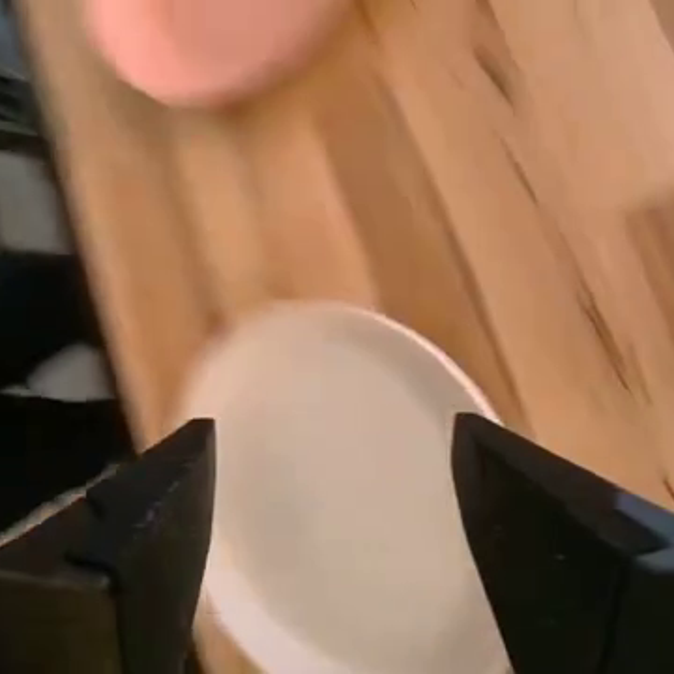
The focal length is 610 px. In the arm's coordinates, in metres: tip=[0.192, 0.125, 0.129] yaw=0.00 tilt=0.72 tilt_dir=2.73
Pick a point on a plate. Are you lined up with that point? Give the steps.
Plate: pixel (343, 586)
Where the gripper would land if lowered straight down: (559, 359)
Gap right in the picture ≈ -0.094 m
Gap up in the picture ≈ -0.120 m
Picture right, in the arm's axes = (cos(yaw), sin(yaw)) = (cos(0.00), sin(0.00)) = (1.000, 0.000)
Picture up, in the arm's axes = (-sin(yaw), cos(yaw)) = (0.000, 1.000)
Move = gap right * picture right + gap up * picture up = -0.094 * (1.000, 0.000) + (-0.120) * (0.000, 1.000) = (-0.094, -0.120) m
New position = tip + move = (0.192, 0.125) + (-0.094, -0.120) = (0.098, 0.005) m
Length of the move = sqrt((-0.094)^2 + (-0.120)^2) = 0.152 m
Lined up (within 0.02 m)? 0.152 >= 0.02, so no
